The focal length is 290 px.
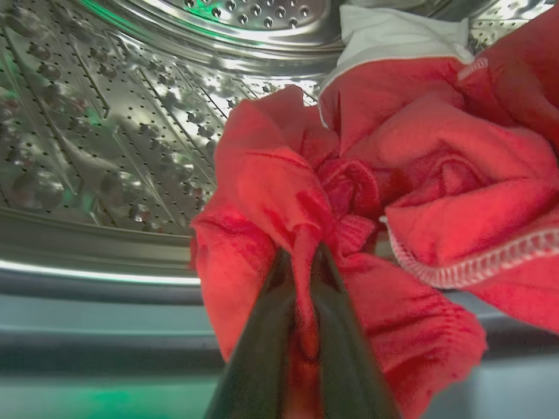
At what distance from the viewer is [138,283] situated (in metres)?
0.126

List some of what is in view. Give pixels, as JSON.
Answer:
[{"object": "drum", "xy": [75, 117]}]

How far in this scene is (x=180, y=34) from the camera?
312 millimetres

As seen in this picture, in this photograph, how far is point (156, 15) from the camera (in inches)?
11.92

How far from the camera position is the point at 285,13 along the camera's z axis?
0.301 metres

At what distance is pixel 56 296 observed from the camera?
116 mm

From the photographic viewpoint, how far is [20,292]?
4.38 inches

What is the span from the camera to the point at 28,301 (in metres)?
0.112

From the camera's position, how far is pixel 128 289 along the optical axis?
0.410 ft
